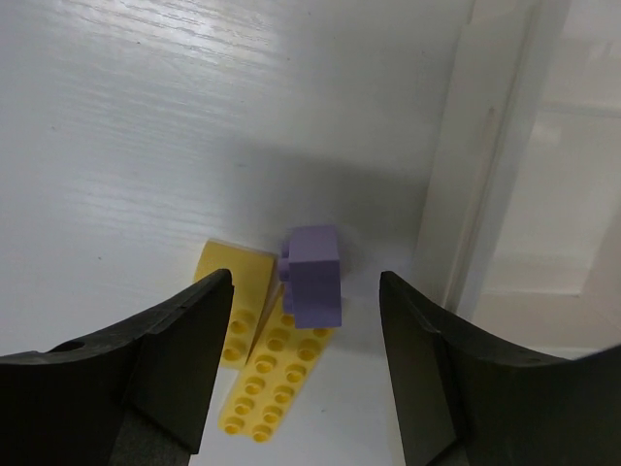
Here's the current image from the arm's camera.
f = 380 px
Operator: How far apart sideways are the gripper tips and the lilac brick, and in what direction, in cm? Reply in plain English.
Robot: That's 0.4 cm right.
